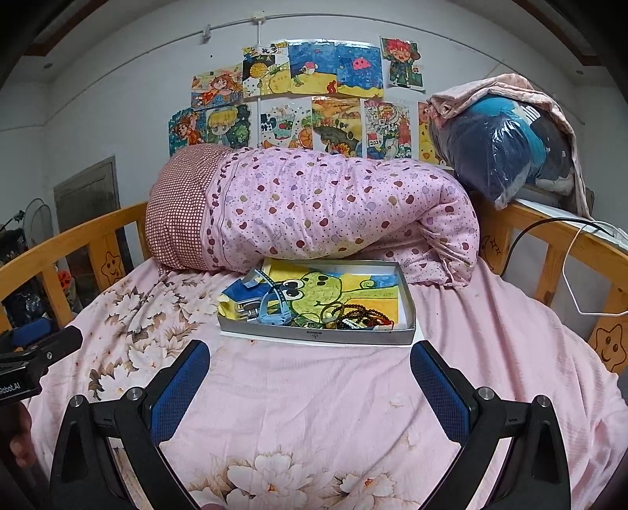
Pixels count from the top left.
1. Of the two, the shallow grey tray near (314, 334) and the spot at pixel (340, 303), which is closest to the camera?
The shallow grey tray near (314, 334)
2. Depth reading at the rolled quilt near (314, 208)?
About 20.9 in
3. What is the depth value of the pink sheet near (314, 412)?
About 10.4 in
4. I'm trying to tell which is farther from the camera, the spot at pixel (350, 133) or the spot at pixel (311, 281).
The spot at pixel (350, 133)
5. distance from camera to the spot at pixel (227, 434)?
About 9.0 in
